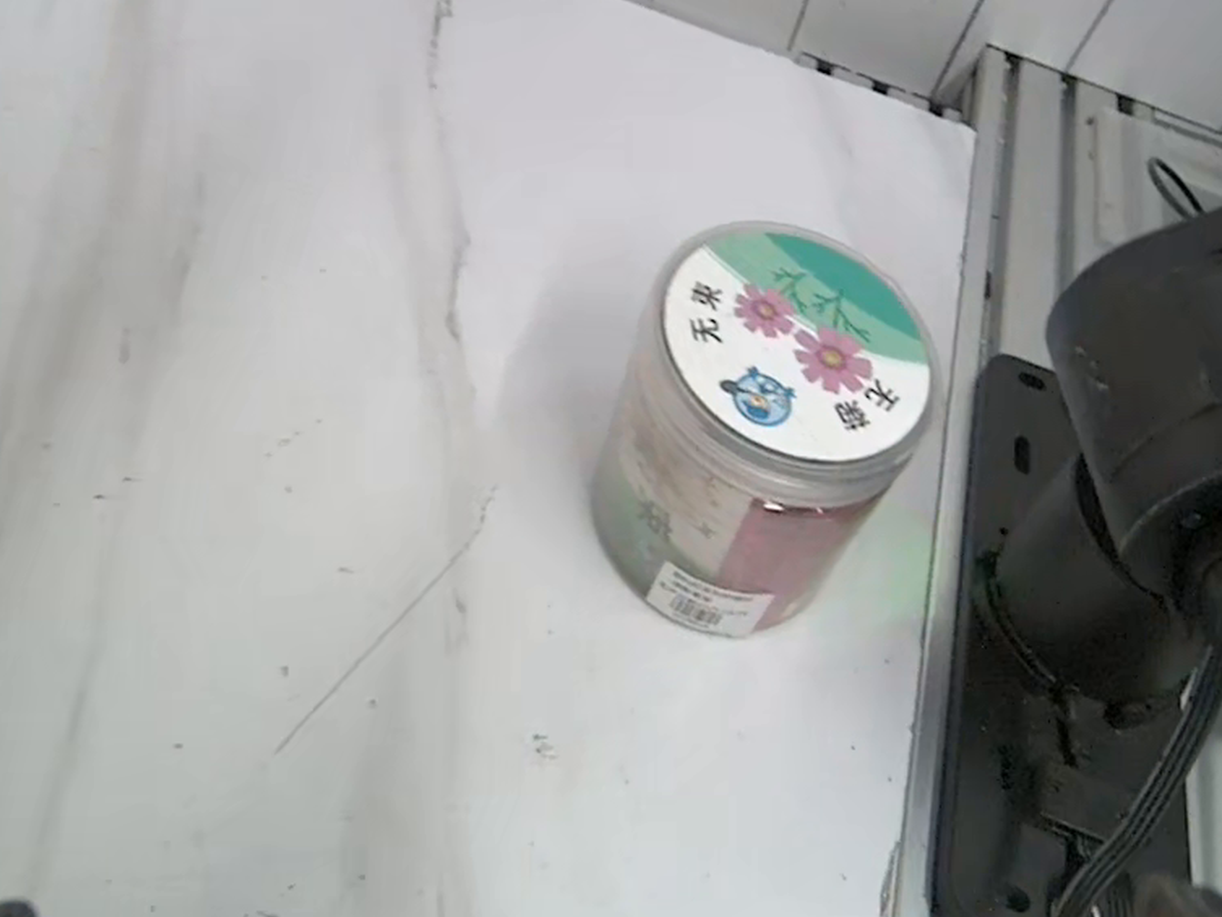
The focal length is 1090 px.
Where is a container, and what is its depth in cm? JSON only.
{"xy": [757, 440], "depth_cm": 26.6}
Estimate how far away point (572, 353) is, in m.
0.383
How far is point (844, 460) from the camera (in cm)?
26.9
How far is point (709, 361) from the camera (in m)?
0.276
